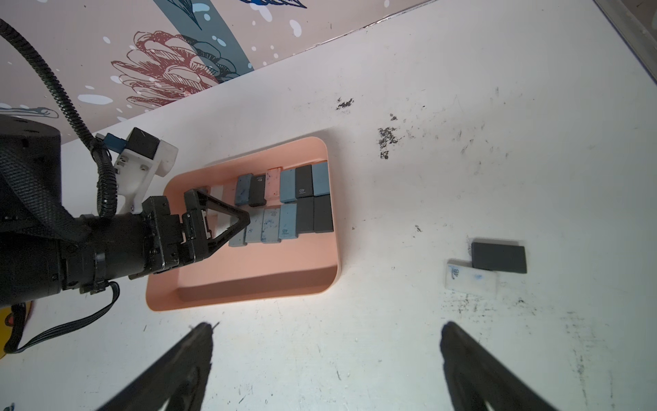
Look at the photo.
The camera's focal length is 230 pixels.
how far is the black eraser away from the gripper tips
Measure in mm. 221
